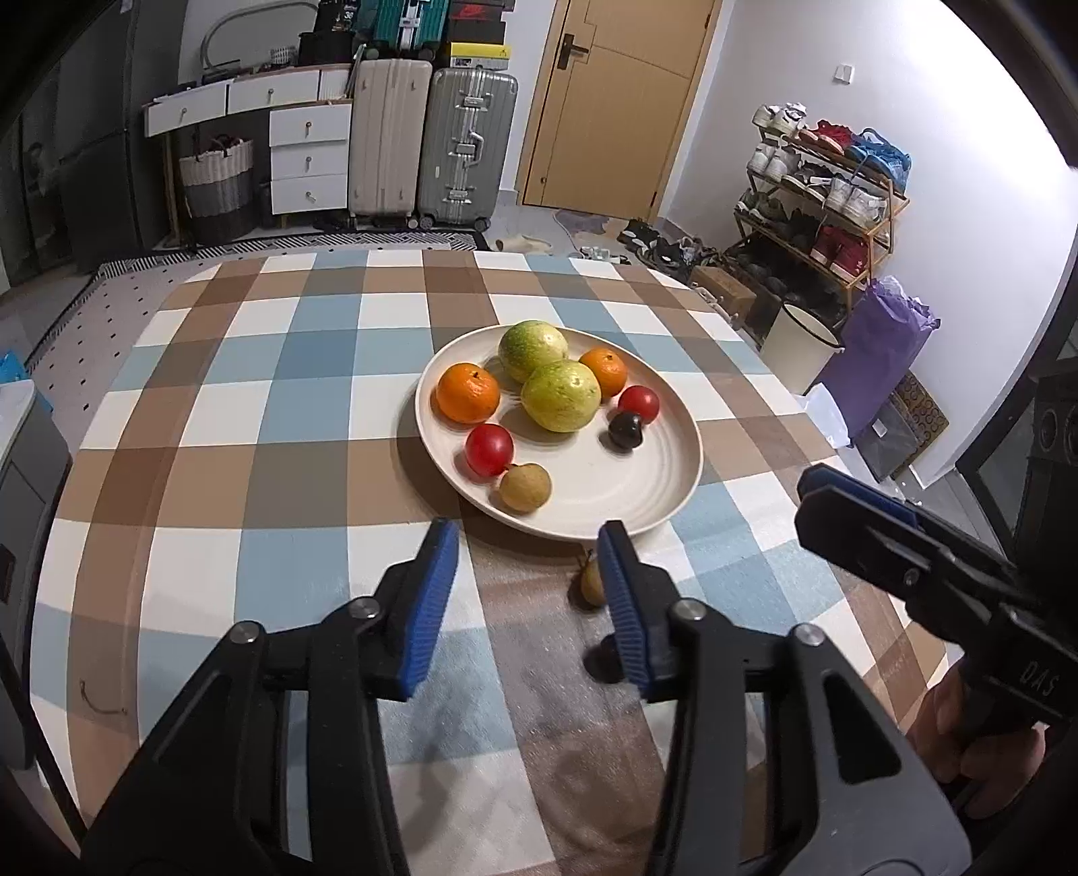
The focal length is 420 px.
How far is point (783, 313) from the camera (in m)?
1.15
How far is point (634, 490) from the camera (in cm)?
26.8
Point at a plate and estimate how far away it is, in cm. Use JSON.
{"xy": [641, 488], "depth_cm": 27.1}
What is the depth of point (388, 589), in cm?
8.4
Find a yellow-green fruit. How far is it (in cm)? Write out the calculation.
Pixel: (525, 488)
Edge pixels: (498, 488), (551, 488)
Apparent size = 551 - 498 = 53 px
Actual size ≈ 2.9 cm
Depth = focal length × actual size / apparent size = 420 × 2.9 / 53 = 23.0 cm
